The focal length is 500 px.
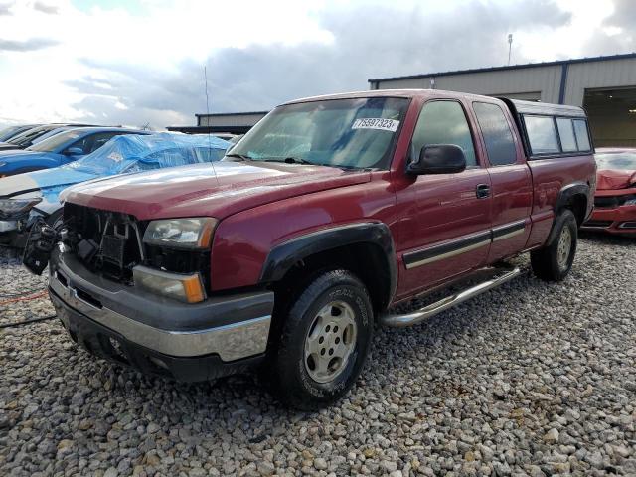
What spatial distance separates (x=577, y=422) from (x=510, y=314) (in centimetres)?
172

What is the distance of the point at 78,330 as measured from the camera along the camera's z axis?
8.46 ft

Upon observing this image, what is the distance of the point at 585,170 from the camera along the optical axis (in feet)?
17.5

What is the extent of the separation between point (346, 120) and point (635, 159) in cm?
775

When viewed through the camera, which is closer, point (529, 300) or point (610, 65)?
point (529, 300)

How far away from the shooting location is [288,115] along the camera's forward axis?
12.7 ft

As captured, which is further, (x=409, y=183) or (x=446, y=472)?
(x=409, y=183)

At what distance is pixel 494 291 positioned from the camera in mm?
5051

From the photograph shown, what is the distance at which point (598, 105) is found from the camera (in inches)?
1142

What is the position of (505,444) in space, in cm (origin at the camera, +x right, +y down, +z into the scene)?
(96, 106, 254)

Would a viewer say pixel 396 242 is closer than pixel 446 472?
No

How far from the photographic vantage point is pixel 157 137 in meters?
7.35

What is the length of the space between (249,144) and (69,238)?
58.6 inches

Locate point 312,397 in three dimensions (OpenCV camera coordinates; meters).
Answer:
(-0.03, 0.85, 2.66)

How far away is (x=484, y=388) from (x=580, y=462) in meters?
0.74

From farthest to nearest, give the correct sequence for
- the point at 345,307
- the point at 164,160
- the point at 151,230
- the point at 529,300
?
the point at 164,160, the point at 529,300, the point at 345,307, the point at 151,230

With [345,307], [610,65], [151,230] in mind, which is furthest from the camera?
[610,65]

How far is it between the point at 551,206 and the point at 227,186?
343cm

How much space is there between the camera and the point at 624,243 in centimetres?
790

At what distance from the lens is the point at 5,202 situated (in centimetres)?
555

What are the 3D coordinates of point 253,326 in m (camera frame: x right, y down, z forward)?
(-0.30, 0.41, 2.29)

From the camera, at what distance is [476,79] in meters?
20.9

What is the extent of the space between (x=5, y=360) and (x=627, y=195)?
8.37 meters
